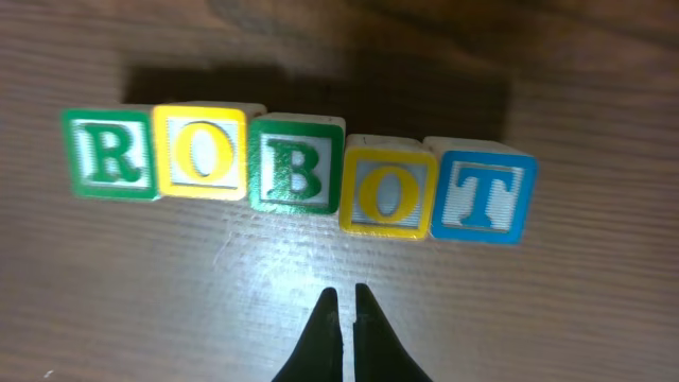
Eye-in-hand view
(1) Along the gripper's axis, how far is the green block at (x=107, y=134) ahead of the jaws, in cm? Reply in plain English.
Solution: Looking down the gripper's axis, the fingertips are behind the green block at (x=107, y=134) by 3.5 centimetres.
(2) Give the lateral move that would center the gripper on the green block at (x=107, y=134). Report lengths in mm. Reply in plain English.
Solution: Seen from the wrist camera, the green block at (x=107, y=134) is offset from the fingertips by 73 millimetres to the left.
